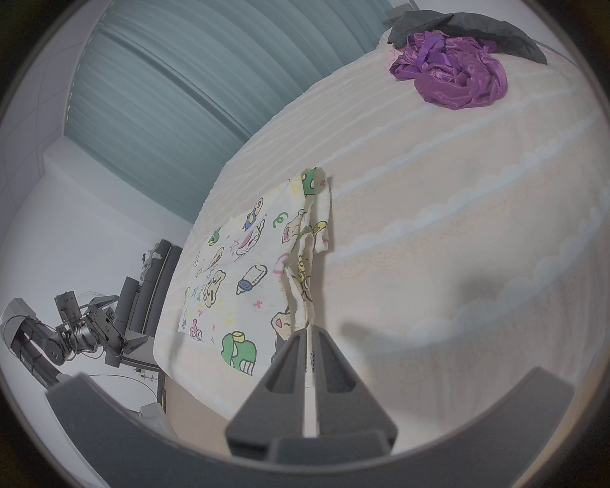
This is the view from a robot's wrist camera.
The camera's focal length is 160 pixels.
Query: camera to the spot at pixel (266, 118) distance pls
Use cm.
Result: 121.6
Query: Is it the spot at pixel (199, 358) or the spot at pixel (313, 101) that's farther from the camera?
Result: spot at pixel (313, 101)
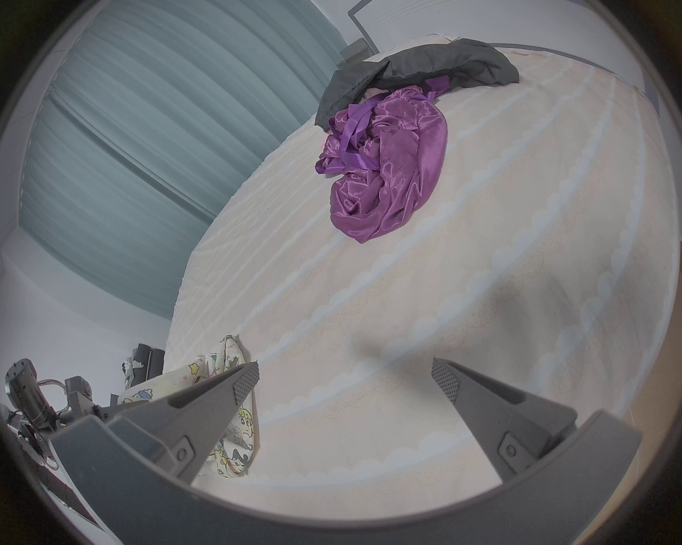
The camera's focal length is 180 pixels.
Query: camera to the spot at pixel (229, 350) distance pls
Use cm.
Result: 24.2
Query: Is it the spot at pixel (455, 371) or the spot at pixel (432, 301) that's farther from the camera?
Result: spot at pixel (432, 301)
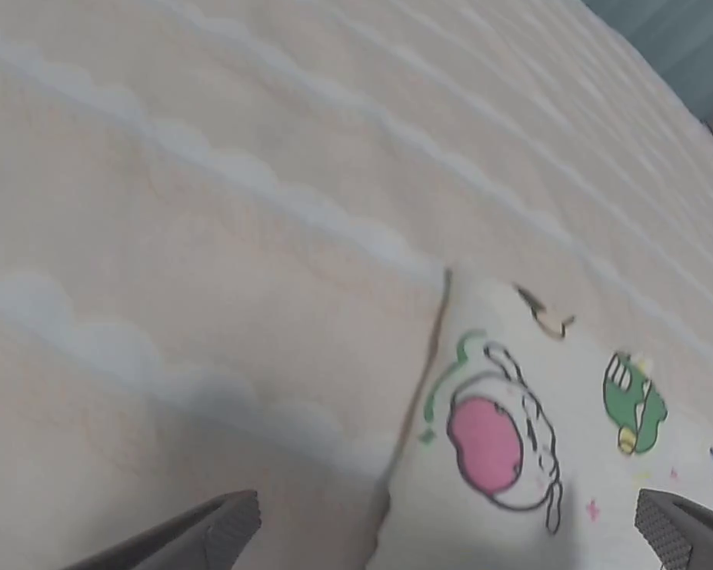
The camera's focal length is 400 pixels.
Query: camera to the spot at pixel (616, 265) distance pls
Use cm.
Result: 23.0
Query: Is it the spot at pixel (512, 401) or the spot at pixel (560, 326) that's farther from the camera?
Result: spot at pixel (560, 326)
